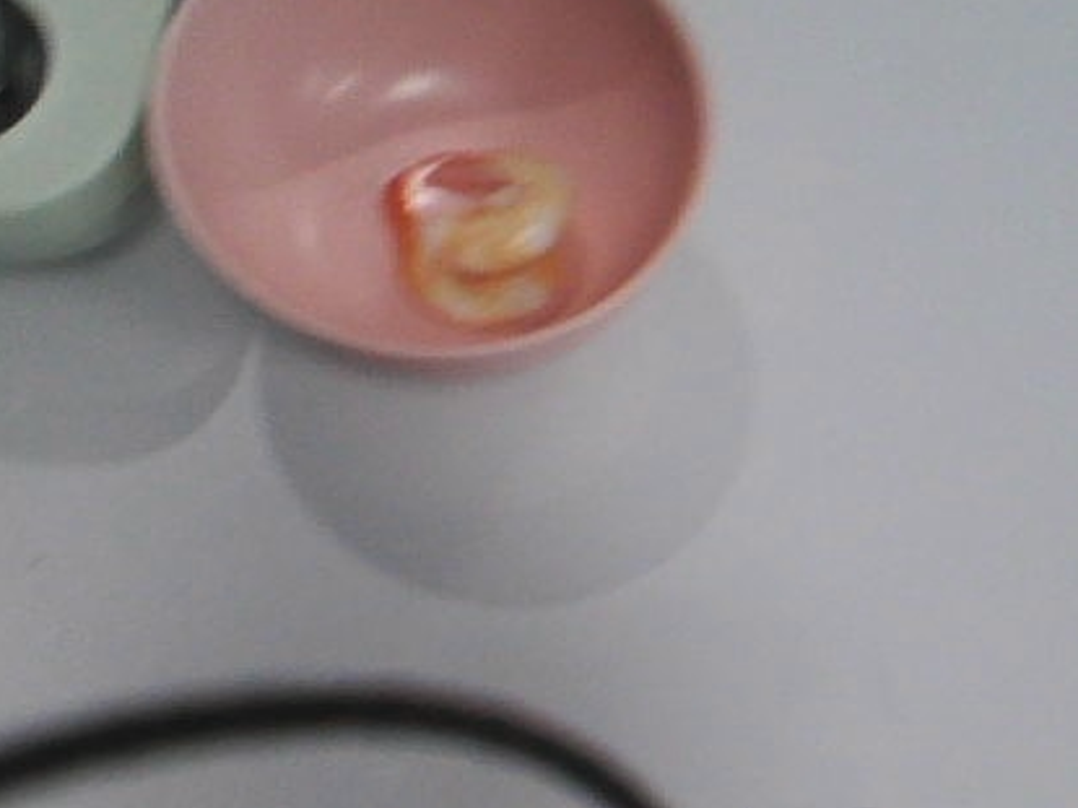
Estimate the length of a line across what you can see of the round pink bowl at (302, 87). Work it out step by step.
True span ≈ 12.9 cm
Edge pixels: (154, 170), (702, 170)
Span in the image = 702 - 154 = 548 px
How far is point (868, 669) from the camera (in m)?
0.328
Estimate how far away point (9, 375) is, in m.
0.353
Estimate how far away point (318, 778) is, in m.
0.322
